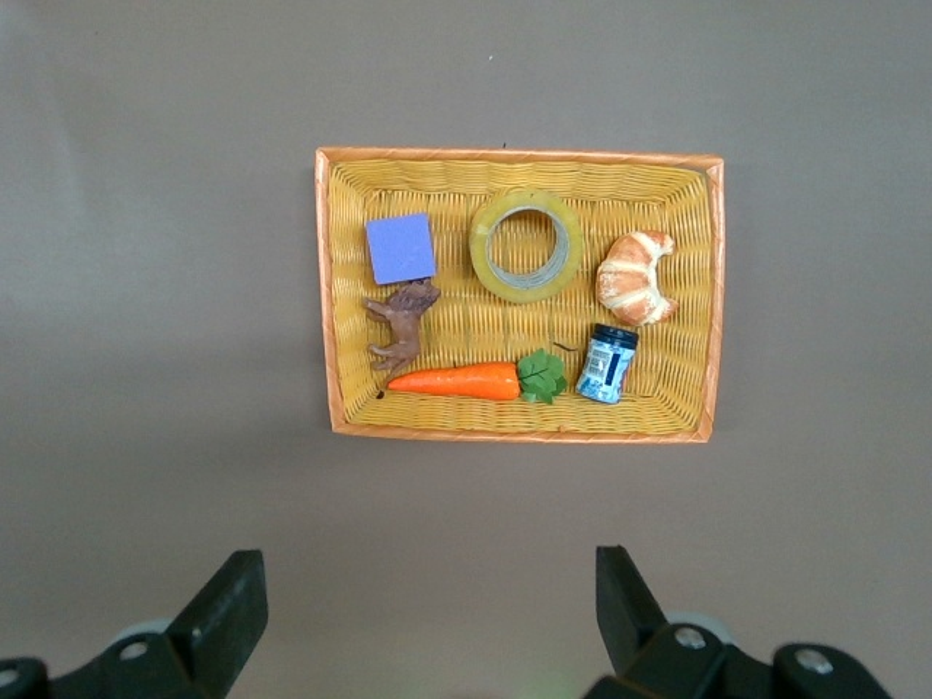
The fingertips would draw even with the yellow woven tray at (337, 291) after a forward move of 407 mm.
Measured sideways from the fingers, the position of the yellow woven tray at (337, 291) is 117 mm to the left.
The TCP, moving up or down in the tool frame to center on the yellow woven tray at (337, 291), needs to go 73 mm up.
